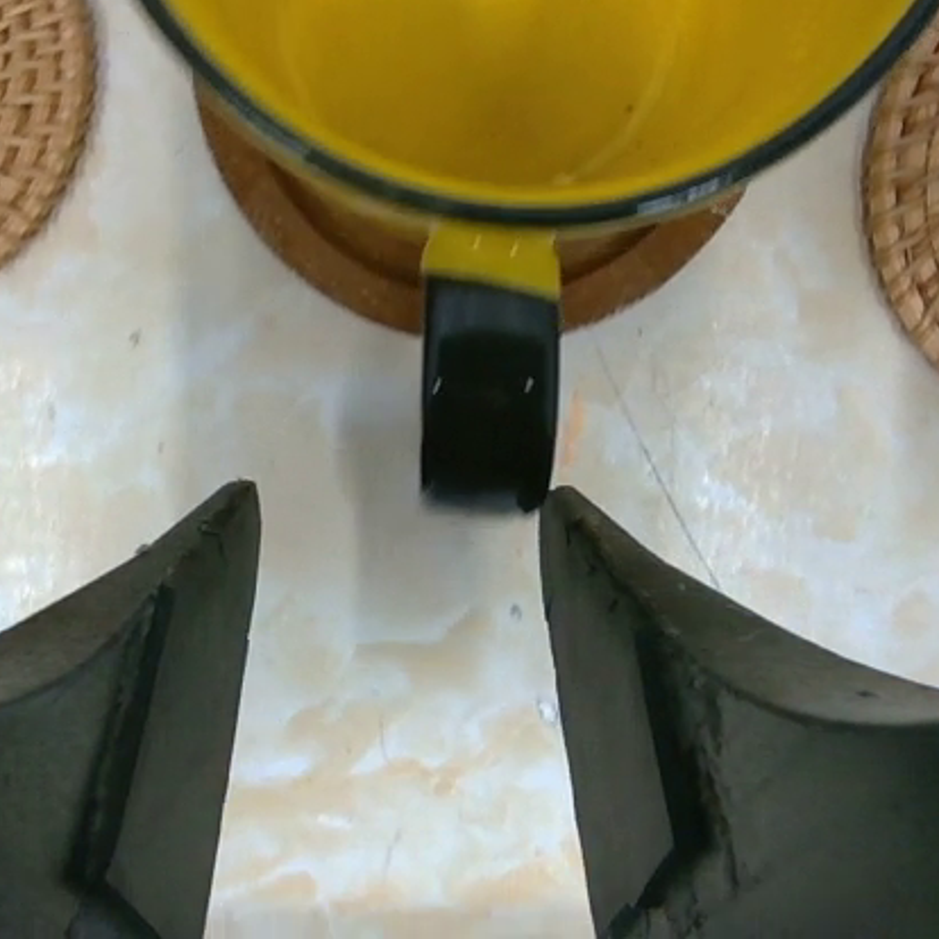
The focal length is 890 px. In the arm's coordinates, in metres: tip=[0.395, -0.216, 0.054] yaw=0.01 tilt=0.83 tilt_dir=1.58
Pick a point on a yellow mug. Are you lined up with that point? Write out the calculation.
Yellow mug: at (502, 48)
Spot straight below the gripper: (402, 484)
Gap right in the picture ≈ 0.019 m
Gap up in the picture ≈ 0.083 m
Picture right, in the arm's axes = (cos(yaw), sin(yaw)) = (cos(0.01), sin(0.01)) = (1.000, 0.010)
Picture up, in the arm's axes = (-sin(yaw), cos(yaw)) = (-0.010, 1.000)
Move = gap right × picture right + gap up × picture up = 0.019 × (1.000, 0.010) + 0.083 × (-0.010, 1.000) = (0.018, 0.083) m
New position = tip + move = (0.395, -0.216) + (0.018, 0.083) = (0.413, -0.133) m
Length of the move = √(0.018² + 0.083²) = 0.085 m
Lined up (within 0.02 m)? 0.085 ≥ 0.02, so no
